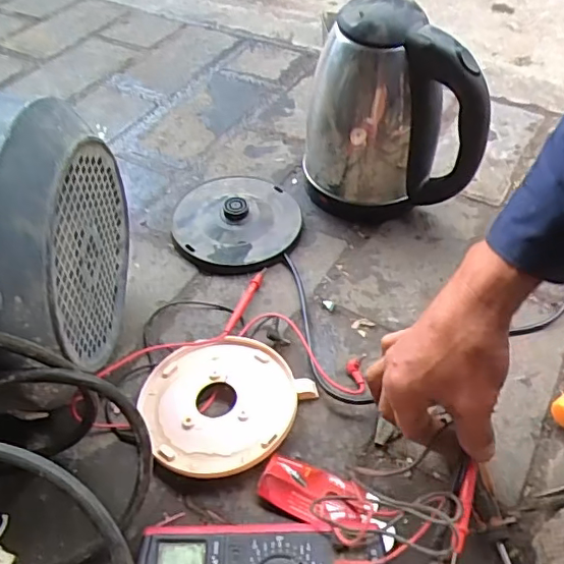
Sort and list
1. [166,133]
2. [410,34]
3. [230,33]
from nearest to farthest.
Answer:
[410,34] → [166,133] → [230,33]

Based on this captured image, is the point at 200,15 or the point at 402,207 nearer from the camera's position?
the point at 402,207

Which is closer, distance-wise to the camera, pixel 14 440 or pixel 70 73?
pixel 14 440

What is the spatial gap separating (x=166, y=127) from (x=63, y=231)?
1.568 ft

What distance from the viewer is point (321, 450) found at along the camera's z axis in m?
0.509

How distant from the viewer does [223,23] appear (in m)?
1.132

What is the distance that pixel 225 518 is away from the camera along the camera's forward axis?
1.550 feet

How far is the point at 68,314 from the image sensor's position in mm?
437

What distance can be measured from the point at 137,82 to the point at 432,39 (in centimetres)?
56.9

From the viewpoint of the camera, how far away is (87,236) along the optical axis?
479 mm

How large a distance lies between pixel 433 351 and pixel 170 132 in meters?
0.604

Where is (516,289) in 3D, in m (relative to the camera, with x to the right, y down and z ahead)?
(0.145, 0.005, 0.358)

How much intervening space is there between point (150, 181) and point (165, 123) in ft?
0.456

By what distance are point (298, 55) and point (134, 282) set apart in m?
0.581

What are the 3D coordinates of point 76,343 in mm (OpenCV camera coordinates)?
(-161, 48, 455)

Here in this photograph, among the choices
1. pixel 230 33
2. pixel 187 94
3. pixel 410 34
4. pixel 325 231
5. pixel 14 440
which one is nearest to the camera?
pixel 14 440

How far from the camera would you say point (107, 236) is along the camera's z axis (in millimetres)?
537

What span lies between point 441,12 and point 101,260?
133.7 cm

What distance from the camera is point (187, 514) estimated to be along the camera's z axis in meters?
0.473

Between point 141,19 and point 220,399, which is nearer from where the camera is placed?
point 220,399

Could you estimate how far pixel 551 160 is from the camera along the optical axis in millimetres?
346

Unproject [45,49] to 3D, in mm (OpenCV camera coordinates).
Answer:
(-442, -435, 1085)

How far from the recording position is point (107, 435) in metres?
0.520
